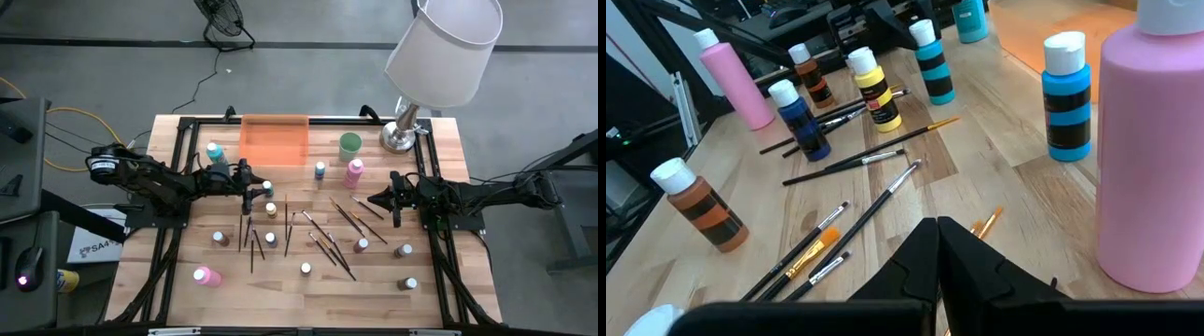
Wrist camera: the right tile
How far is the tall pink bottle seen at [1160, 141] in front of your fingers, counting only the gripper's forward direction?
2.9 cm more.
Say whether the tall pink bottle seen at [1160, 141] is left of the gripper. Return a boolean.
false
